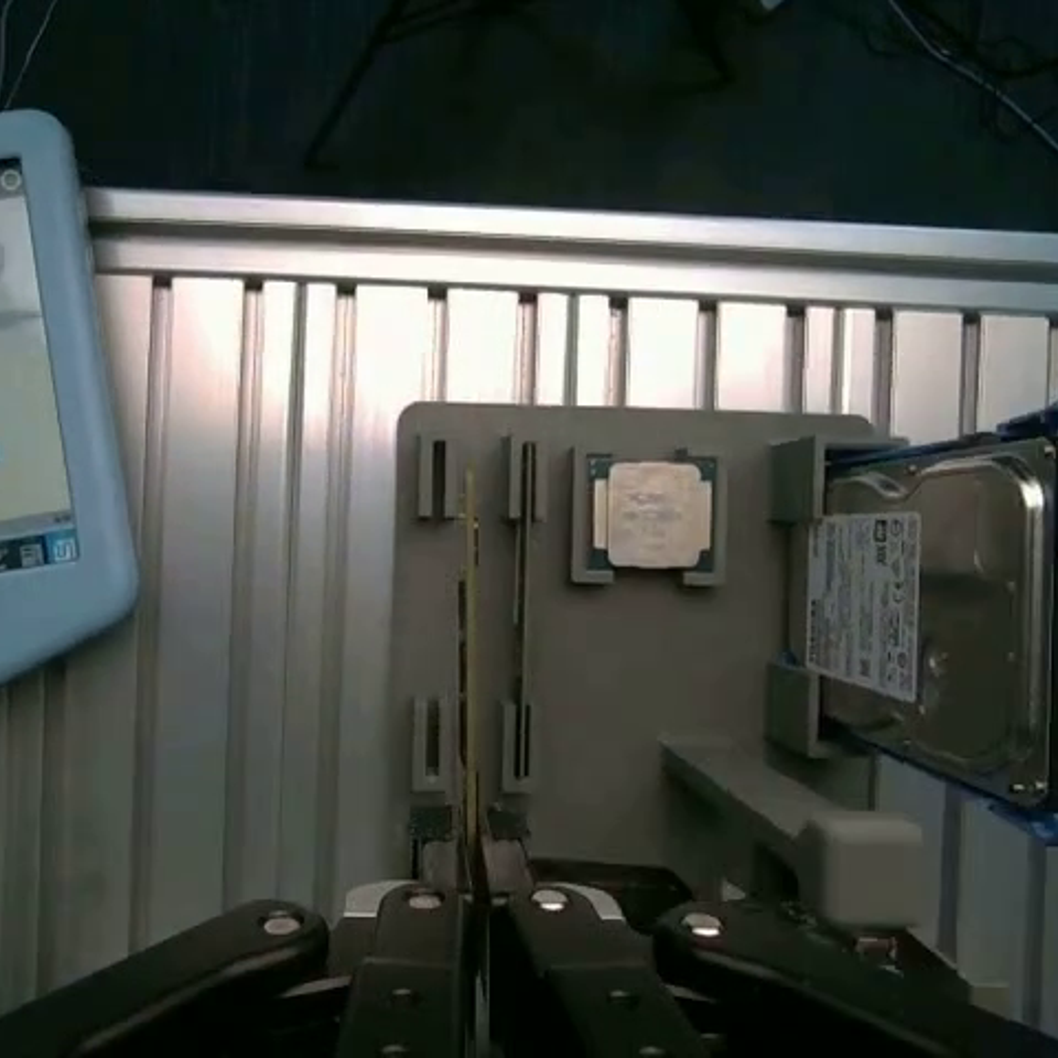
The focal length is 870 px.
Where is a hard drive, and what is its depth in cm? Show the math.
Position in the image: (962, 594)
Edge pixels: (961, 439), (961, 783)
Size in pixels = 783 - 439 = 344 px
True size ~ 10.5 cm
Depth = focal length * true size / size in pixels = 870 * 10.5 / 344 = 26.6 cm
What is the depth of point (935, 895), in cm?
38.3
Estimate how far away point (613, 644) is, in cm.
37.1
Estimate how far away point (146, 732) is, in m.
0.375
